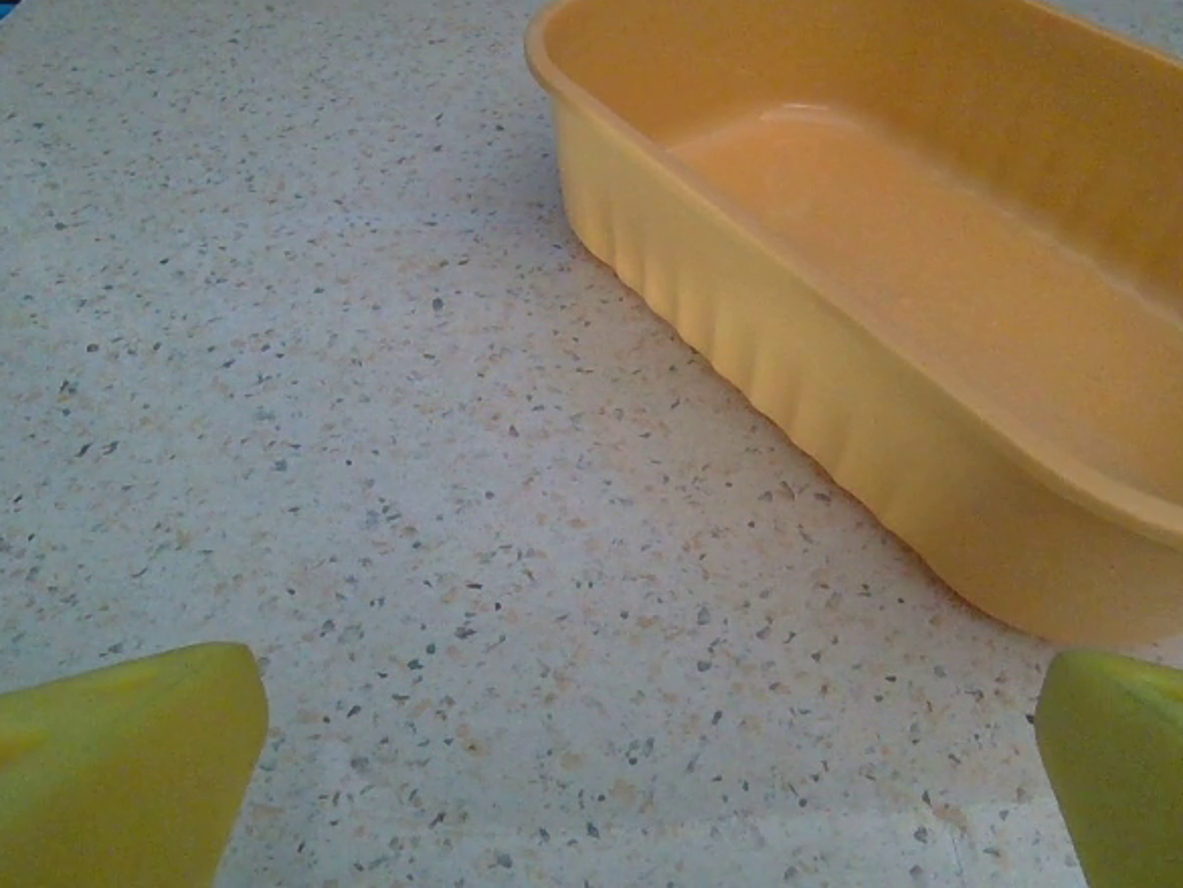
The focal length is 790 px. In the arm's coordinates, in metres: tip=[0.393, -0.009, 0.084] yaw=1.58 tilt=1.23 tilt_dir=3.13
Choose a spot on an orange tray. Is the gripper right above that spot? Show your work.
Orange tray: at (967, 231)
Going straight down, the gripper lands at: (626, 852)
Offset right in the image ≈ 0.113 m
Offset up in the image ≈ 0.193 m
Image right, in the arm's axes = (cos(yaw), sin(yaw)) = (cos(1.58), sin(1.58)) = (-0.009, 1.000)
Image up, in the arm's axes = (-sin(yaw), cos(yaw)) = (-1.000, -0.009)
Move = offset right · image right + offset up · image up = 0.113 · (-0.009, 1.000) + 0.193 · (-1.000, -0.009) = (-0.194, 0.111) m
New position = tip + move = (0.393, -0.009) + (-0.194, 0.111) = (0.199, 0.102) m
Distance to move = √((-0.194)² + 0.111²) = 0.224 m
Lined up (within 0.02 m)? 0.224 ≥ 0.02, so no
